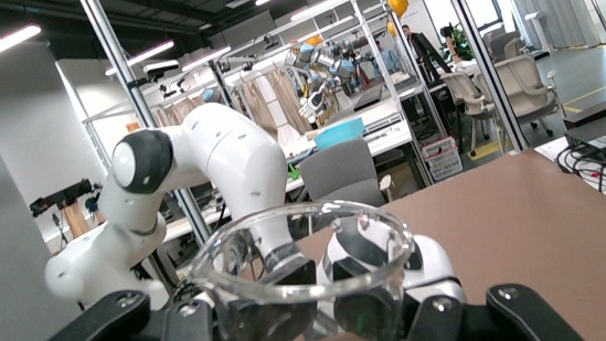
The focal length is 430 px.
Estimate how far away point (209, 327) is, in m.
0.104
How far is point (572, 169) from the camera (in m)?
1.123
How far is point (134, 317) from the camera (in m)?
0.098
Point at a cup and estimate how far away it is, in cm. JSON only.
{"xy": [300, 277], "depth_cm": 13.4}
